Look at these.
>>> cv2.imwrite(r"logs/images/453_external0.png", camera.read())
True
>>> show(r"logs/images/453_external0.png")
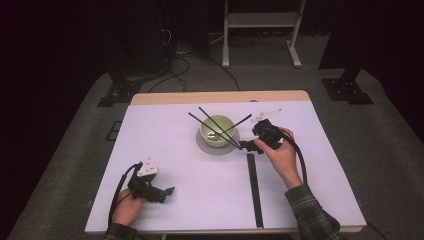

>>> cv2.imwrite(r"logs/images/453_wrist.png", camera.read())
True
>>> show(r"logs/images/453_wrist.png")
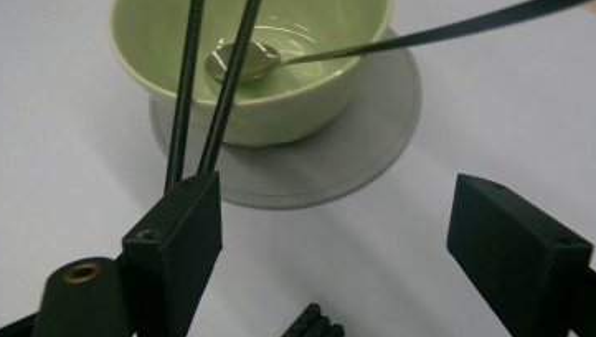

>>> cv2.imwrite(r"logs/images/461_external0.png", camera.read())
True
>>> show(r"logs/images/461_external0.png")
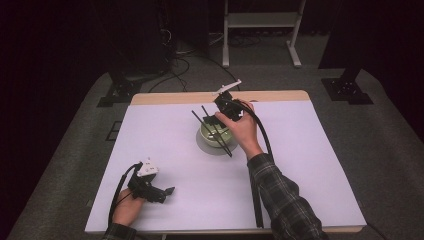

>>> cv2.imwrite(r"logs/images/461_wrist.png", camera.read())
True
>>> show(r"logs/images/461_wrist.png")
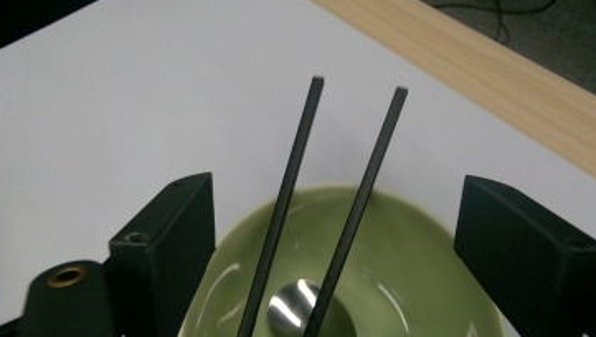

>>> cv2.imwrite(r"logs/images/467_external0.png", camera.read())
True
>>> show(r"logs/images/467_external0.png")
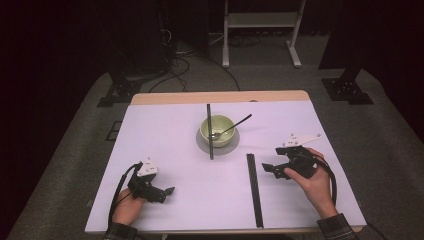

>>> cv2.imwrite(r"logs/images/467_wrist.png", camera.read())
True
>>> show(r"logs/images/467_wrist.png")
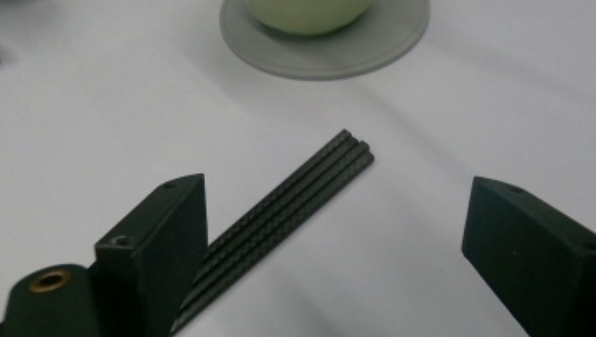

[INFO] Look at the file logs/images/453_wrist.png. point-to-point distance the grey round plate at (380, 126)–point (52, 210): 18.1 cm
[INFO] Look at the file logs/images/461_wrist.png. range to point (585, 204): 22.6 cm
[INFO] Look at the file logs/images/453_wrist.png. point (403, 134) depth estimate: 19.6 cm
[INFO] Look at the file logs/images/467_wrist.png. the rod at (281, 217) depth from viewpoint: 18.5 cm
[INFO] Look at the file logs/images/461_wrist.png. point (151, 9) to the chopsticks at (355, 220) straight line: 31.0 cm
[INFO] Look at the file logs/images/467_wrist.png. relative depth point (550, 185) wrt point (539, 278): 11.3 cm
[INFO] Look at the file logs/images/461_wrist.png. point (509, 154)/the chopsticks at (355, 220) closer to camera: the chopsticks at (355, 220)
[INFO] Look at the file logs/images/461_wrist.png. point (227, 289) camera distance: 16.3 cm
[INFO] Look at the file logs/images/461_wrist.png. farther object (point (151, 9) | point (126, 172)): point (151, 9)
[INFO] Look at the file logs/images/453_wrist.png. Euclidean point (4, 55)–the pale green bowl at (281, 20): 19.4 cm
